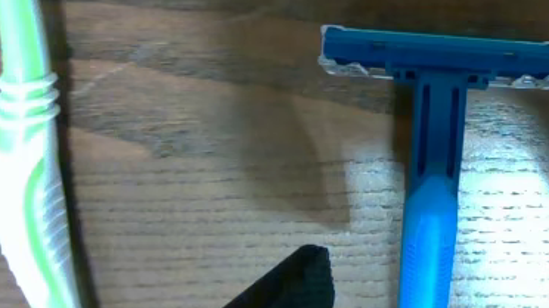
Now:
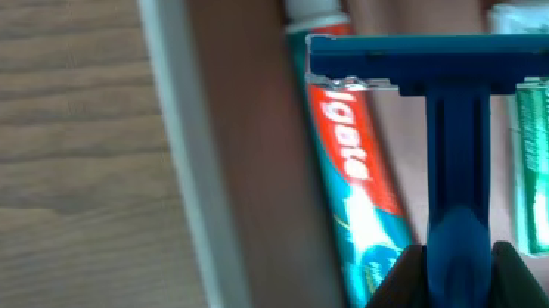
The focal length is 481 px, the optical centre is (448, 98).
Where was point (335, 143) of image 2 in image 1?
out of view
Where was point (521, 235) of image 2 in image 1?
out of view
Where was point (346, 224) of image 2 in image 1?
out of view
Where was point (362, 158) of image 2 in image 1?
out of view
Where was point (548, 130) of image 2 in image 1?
out of view
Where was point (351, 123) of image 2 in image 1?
out of view
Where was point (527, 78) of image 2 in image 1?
on the gripper
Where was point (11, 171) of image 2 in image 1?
out of view
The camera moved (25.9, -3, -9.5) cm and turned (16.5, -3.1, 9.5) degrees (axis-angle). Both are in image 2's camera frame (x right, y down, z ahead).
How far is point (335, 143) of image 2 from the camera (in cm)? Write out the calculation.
Match in image 1: out of view, so can't triangulate
Depth ≈ 16.2 cm
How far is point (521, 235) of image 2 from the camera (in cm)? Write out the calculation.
Match in image 1: out of view, so can't triangulate
Depth ≈ 16.2 cm
